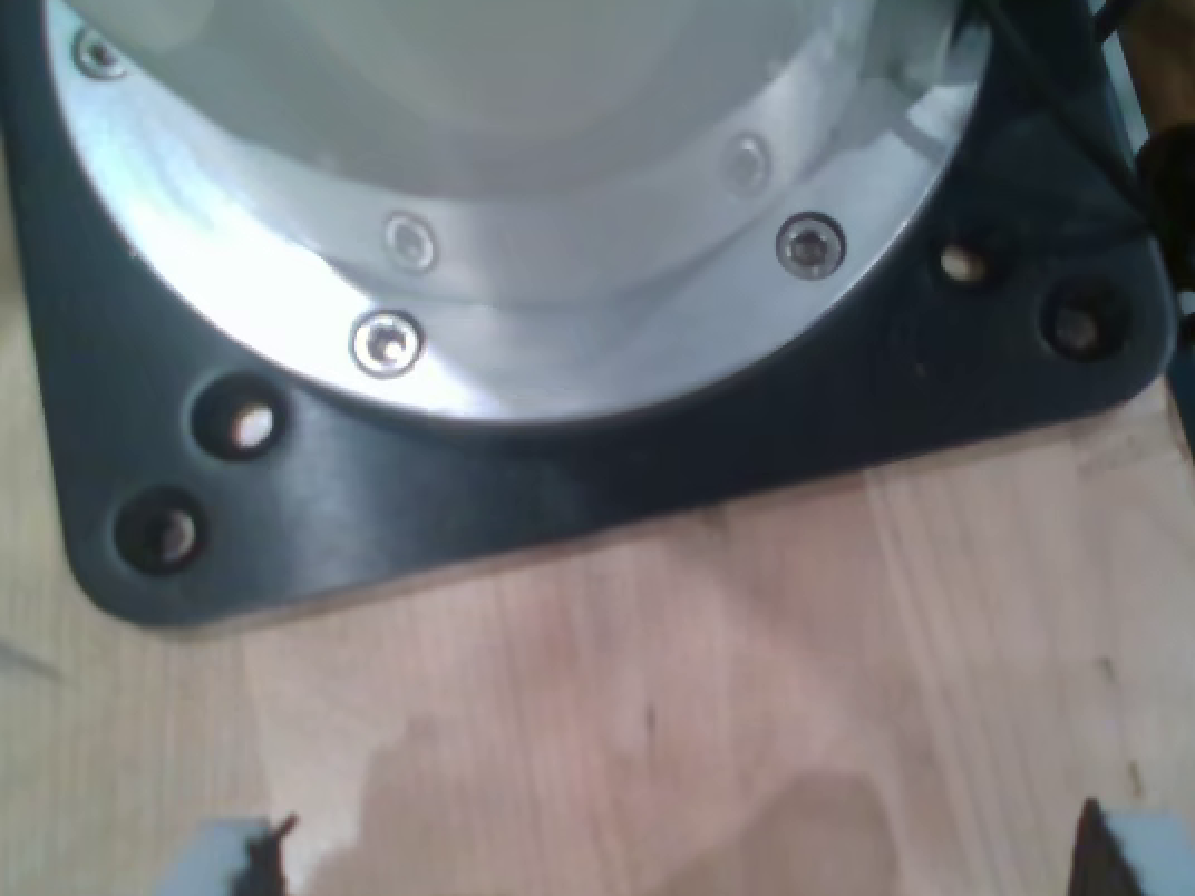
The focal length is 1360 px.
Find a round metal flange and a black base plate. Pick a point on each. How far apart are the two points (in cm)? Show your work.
Round metal flange: pixel (632, 293), depth ≈ 17.0 cm
Black base plate: pixel (364, 498), depth ≈ 17.9 cm
Gap across the image ≈ 4.4 cm
Depth gap = 17.9 - 17.0 = 0.9 cm
Straight-line distance = √(gap across the image² + depth gap²) = √(4.4² + 0.9²) = 4.5 cm
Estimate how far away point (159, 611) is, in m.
0.176
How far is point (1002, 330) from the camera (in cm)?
18.2
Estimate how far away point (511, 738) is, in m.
0.178
